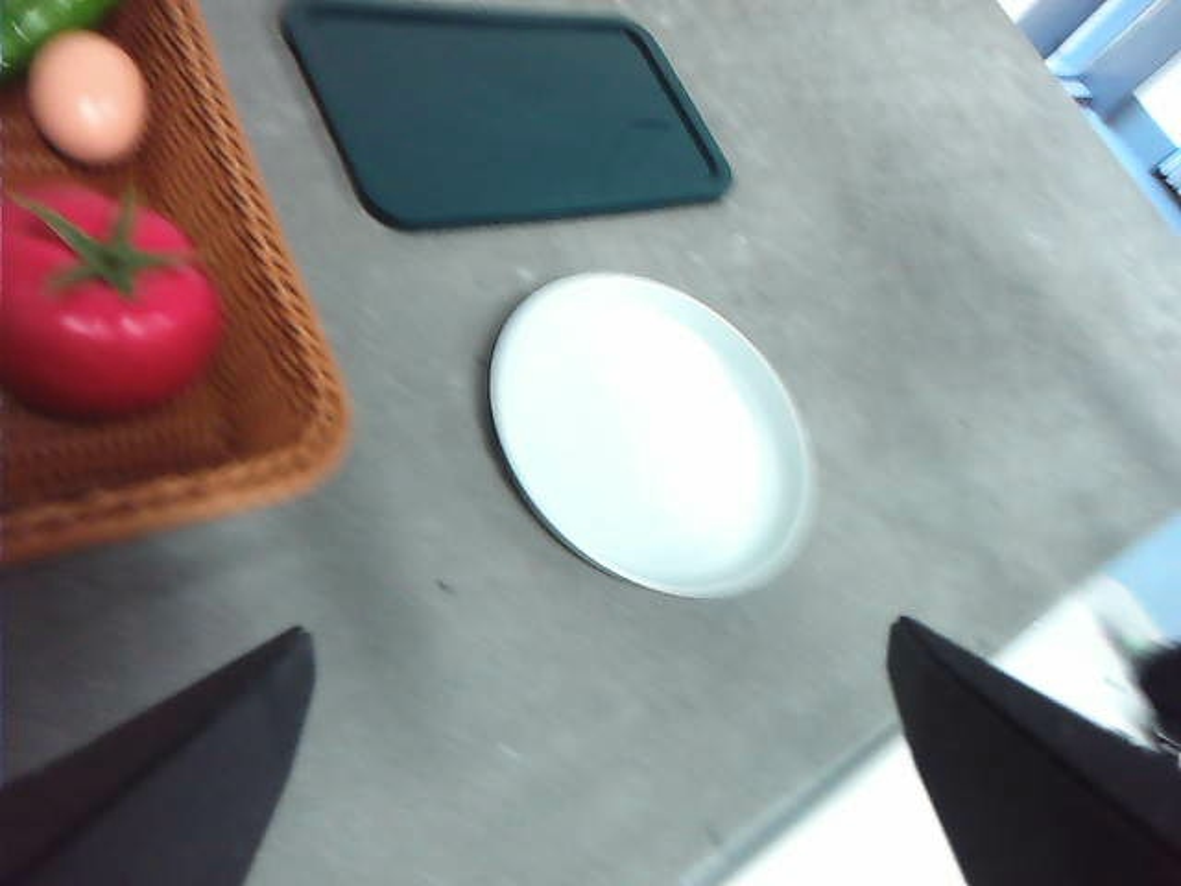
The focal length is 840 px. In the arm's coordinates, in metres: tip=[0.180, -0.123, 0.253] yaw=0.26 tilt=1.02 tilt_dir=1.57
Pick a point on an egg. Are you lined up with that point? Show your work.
Egg: pixel (87, 91)
Where the gripper would land if it went straight down: (359, 874)
Gap right in the image ≈ -0.166 m
Gap up in the image ≈ 0.271 m
Image right, in the arm's axes = (cos(yaw), sin(yaw)) = (cos(0.26), sin(0.26)) = (0.966, 0.257)
Image up, in the arm's axes = (-sin(yaw), cos(yaw)) = (-0.257, 0.966)
Move = gap right × image right + gap up × image up = -0.166 × (0.966, 0.257) + 0.271 × (-0.257, 0.966) = (-0.230, 0.219) m
New position = tip + move = (0.180, -0.123) + (-0.230, 0.219) = (-0.050, 0.096) m
Distance to move = √((-0.230)² + 0.219²) = 0.318 m
Lined up (within 0.02 m)? 0.318 ≥ 0.02, so no
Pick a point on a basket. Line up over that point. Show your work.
Basket: pixel (255, 432)
Where the gripper would land if it went straight down: (359, 874)
Gap right in the image ≈ -0.071 m
Gap up in the image ≈ 0.148 m
Image right, in the arm's axes = (cos(yaw), sin(yaw)) = (cos(0.26), sin(0.26)) = (0.966, 0.257)
Image up, in the arm's axes = (-sin(yaw), cos(yaw)) = (-0.257, 0.966)
Move = gap right × image right + gap up × image up = -0.071 × (0.966, 0.257) + 0.148 × (-0.257, 0.966) = (-0.107, 0.125) m
New position = tip + move = (0.180, -0.123) + (-0.107, 0.125) = (0.073, 0.002) m
Distance to move = √((-0.107)² + 0.125²) = 0.165 m
Lined up before the move (within 0.02 m)? 0.165 ≥ 0.02, so no
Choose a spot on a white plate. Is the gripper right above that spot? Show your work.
White plate: pixel (650, 432)
Where the gripper would land if it went straight down: (359, 874)
Gap right in the image ≈ 0.117 m
Gap up in the image ≈ 0.217 m
Image right, in the arm's axes = (cos(yaw), sin(yaw)) = (cos(0.26), sin(0.26)) = (0.966, 0.257)
Image up, in the arm's axes = (-sin(yaw), cos(yaw)) = (-0.257, 0.966)
Move = gap right × image right + gap up × image up = 0.117 × (0.966, 0.257) + 0.217 × (-0.257, 0.966) = (0.057, 0.240) m
New position = tip + move = (0.180, -0.123) + (0.057, 0.240) = (0.237, 0.117) m
Distance to move = √(0.057² + 0.240²) = 0.247 m
Lined up (within 0.02 m)? 0.247 ≥ 0.02, so no
